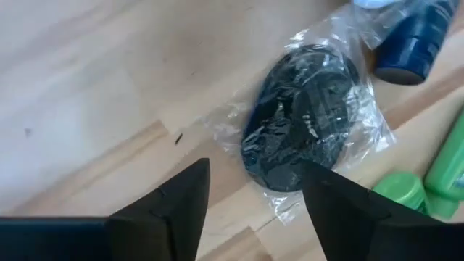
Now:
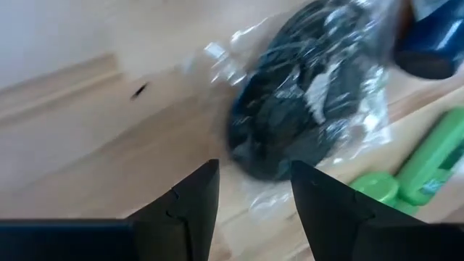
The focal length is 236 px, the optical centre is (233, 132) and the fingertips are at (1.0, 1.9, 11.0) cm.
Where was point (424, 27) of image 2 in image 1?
[388, 49]
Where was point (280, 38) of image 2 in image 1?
[266, 86]
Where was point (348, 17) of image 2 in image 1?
[314, 59]
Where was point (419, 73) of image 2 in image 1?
[401, 82]
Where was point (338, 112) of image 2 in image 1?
[331, 127]
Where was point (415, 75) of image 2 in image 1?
[400, 84]
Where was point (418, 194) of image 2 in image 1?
[454, 189]
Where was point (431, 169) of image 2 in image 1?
[460, 162]
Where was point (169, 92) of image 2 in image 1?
[197, 136]
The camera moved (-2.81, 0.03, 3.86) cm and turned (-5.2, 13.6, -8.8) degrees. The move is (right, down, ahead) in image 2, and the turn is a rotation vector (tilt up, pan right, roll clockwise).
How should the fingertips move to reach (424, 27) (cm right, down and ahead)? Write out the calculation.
In image 1: (388, 49)
Lens distortion: small
Without the rotation = (388, 49) rotated by (5.2, -13.6, 8.8) degrees = (332, 55)
Shift in x = 332 − 424 = -92 px
Pixels from centre = 332 − 233 = 99 px
Depth = (focal length × move right − pixels from centre × move ahead) / shift = (236 × (-2.81) − 99 × 3.86) / (-92) = (-663.16 − 382.14) / (-92) = -1045.3 / (-92) = 11.4 cm
Right of the camera ≈ 9.4 cm
Down from the camera ≈ -5.1 cm
Offset = (right, down, depth) − fingertips = (9.4, -5.1, 11.4) − (1.0, 1.9, 11.0) = (8.4, -7.0, 0.4) cm
If I closed now, would that point be between the fingertips? no
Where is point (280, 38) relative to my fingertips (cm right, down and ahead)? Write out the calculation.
In image 1: (266, 86)
Lens distortion: small
Without the rotation = (266, 86) rotated by (5.2, -13.6, 8.8) degrees = (218, 65)
Shift in x = 218 − 280 = -62 px
Pixels from centre = 218 − 233 = -15 px
Depth = (focal length × move right − pixels from centre × move ahead) / shift = (236 × (-2.81) − (-15) × 3.86) / (-62) = (-663.16 − (-57.9)) / (-62) = -605.26 / (-62) = 9.8 cm
Right of the camera = (x − centre x) × depth / focal length = (280 − 233) × 9.8 / 236 = 2.0 cm
Down from the camera = (y − centre y) × depth / focal length = (38 − 132) × 9.8 / 236 = -3.9 cm
Offset = (right, down, depth) − fingertips = (2.0, -3.9, 9.8) − (1.0, 1.9, 11.0) = (1.0, -5.8, -1.2) cm
If I closed now, would that point be between the fingertips? no
